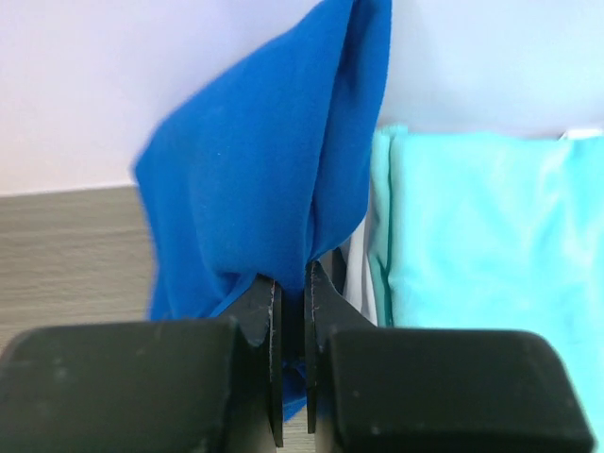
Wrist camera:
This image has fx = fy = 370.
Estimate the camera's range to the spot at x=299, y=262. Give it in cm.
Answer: About 11.4 cm
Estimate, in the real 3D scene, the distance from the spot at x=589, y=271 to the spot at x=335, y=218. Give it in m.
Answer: About 0.193 m
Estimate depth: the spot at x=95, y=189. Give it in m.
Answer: About 0.336 m
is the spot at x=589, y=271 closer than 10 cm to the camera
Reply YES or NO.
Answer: NO
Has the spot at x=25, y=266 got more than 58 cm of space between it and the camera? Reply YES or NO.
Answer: NO
